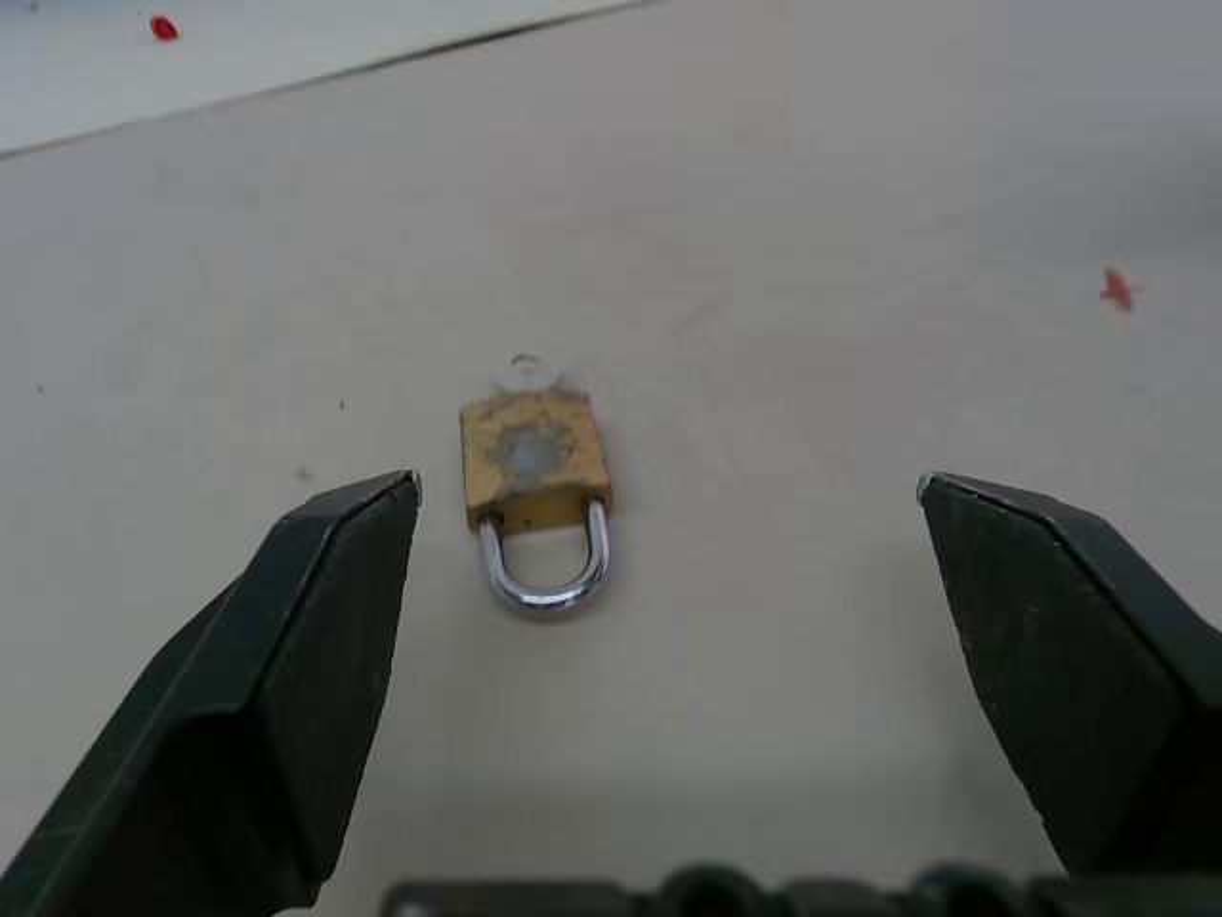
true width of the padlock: 0.022 m
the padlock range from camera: 0.117 m
